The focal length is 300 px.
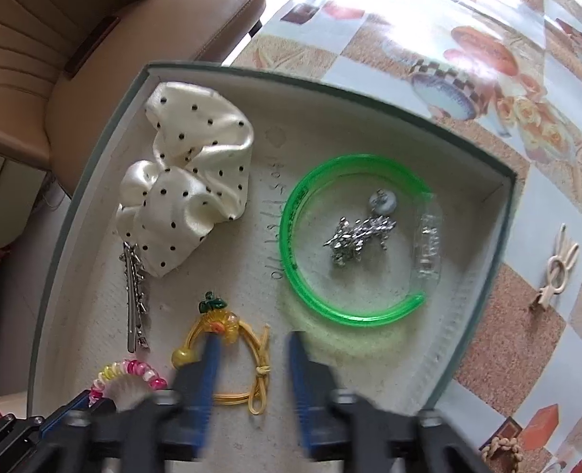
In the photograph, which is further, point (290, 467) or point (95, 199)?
point (95, 199)

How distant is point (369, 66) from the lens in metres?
0.16

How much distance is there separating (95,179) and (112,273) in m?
0.06

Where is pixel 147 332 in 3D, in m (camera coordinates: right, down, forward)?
(-0.083, 0.055, 0.150)

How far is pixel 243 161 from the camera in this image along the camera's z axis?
138 millimetres

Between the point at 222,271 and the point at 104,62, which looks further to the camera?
the point at 104,62

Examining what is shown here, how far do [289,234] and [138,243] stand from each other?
0.07 meters

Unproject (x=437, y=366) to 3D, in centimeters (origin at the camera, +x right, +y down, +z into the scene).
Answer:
(6.3, 5.1, 10.2)

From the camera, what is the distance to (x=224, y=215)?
0.13m

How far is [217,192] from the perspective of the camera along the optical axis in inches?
4.98

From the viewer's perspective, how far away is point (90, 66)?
41.2 cm

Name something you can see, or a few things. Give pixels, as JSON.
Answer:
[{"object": "beige rabbit-shaped clip", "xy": [558, 271]}, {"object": "yellow elastic hair tie", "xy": [261, 371]}, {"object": "patterned tablecloth", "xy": [522, 142]}, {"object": "wooden bead bracelet", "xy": [504, 446]}]

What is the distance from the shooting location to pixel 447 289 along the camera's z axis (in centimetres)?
12.6

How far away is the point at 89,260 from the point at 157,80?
0.13 meters

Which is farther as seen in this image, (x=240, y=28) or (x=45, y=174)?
(x=45, y=174)

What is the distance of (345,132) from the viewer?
0.14 m

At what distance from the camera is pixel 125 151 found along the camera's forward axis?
0.532ft

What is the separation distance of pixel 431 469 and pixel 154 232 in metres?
0.14
